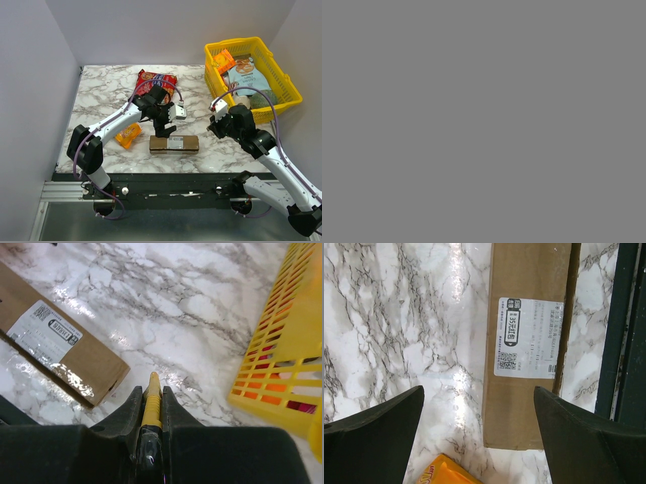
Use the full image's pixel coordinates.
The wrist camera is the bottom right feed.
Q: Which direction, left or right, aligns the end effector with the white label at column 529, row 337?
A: right
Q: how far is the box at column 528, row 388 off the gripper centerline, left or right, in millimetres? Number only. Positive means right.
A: 49
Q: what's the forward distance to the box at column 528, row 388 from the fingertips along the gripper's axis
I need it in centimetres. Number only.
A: 2.9
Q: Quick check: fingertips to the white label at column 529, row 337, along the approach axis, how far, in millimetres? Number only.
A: 63
